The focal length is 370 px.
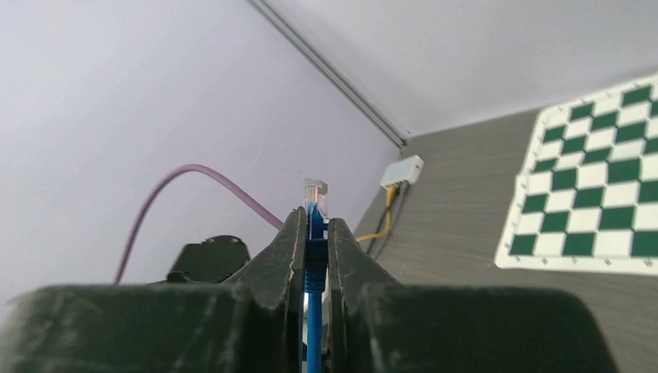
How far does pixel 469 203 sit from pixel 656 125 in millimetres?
283

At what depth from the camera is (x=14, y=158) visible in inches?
26.68

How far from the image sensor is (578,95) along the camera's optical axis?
64.6cm

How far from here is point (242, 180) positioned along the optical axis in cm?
88.2

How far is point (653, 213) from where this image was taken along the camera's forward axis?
427 millimetres

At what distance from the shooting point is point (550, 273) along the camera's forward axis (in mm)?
476

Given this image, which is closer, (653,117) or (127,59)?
(653,117)

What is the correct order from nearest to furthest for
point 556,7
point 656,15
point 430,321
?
point 430,321, point 656,15, point 556,7

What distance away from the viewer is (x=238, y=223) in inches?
34.24

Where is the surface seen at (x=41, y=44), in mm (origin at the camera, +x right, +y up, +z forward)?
(-557, 275, 703)

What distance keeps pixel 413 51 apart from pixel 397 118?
25.6 centimetres

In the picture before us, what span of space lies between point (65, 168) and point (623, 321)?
90.2cm

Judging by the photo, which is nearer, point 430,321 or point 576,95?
point 430,321

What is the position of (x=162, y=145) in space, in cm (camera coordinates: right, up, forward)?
(-36.3, 8.9, 80.1)

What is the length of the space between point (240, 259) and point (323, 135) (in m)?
0.707

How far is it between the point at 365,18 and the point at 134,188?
0.605 m

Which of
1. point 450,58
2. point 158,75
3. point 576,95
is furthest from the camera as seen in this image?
point 158,75

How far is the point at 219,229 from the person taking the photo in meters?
0.849

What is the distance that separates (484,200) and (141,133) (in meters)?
0.698

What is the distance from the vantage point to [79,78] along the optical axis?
730 mm

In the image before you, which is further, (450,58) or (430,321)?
(450,58)

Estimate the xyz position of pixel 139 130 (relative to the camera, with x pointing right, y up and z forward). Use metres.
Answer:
(-0.404, 0.119, 0.780)

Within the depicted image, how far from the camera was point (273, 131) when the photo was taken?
92.0 centimetres
